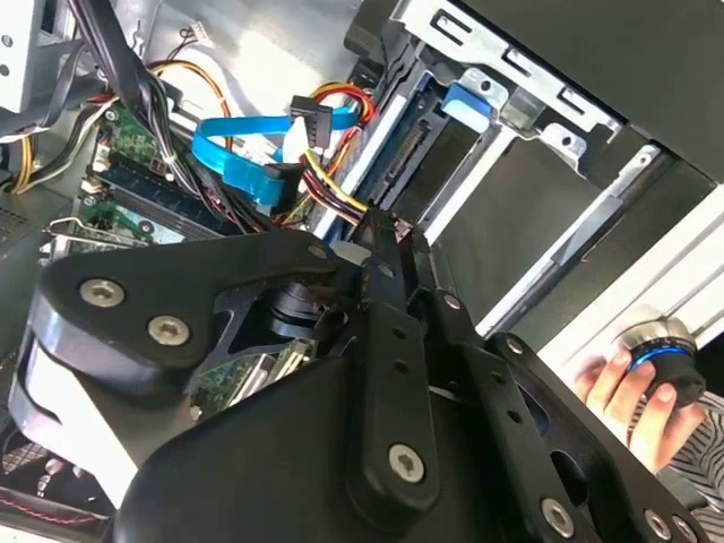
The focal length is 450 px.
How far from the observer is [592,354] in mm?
422

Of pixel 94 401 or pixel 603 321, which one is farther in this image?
pixel 603 321

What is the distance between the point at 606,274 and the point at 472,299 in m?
0.09

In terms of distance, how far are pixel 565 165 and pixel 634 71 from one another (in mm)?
82

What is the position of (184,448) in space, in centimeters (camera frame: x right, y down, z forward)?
(-2.3, 2.3, 5.8)

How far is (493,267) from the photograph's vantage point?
243 mm

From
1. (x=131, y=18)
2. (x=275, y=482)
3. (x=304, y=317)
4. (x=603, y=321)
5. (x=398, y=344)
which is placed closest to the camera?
(x=275, y=482)

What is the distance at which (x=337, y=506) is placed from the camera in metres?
0.06

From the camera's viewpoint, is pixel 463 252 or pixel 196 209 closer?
pixel 463 252

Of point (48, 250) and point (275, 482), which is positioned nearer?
point (275, 482)

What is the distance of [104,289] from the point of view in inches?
2.76

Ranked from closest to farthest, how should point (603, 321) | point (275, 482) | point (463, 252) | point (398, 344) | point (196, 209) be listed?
point (275, 482), point (398, 344), point (463, 252), point (196, 209), point (603, 321)

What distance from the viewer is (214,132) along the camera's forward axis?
180 mm

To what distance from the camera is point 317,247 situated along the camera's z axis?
0.384ft

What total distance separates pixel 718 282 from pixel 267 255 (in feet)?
1.40

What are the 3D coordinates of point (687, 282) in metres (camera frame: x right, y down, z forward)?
(0.278, 0.011, 0.377)

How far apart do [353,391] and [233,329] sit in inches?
1.35

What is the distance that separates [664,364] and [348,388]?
1.303ft

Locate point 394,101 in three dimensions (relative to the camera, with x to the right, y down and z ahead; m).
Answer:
(0.013, -0.062, 0.164)

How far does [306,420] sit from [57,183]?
1.170 feet

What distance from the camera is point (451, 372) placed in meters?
0.10

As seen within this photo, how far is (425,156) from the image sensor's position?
168mm

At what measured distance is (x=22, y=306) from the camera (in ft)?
1.12
